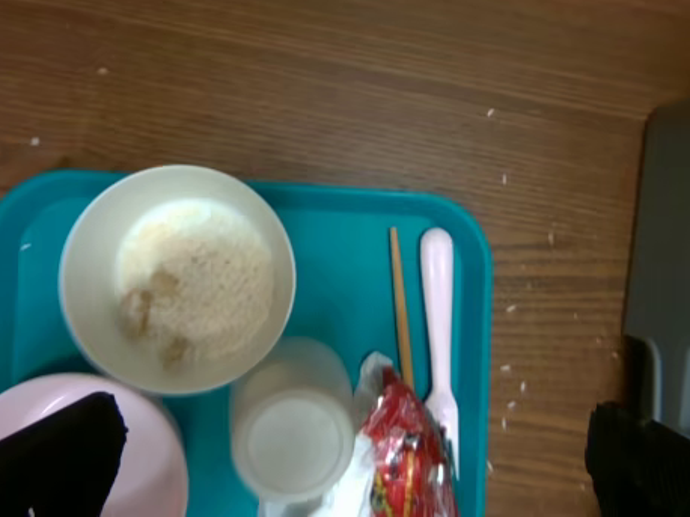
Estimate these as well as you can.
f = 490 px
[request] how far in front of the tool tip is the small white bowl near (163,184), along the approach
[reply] approximately 18.7cm
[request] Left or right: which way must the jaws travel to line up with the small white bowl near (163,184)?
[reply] left
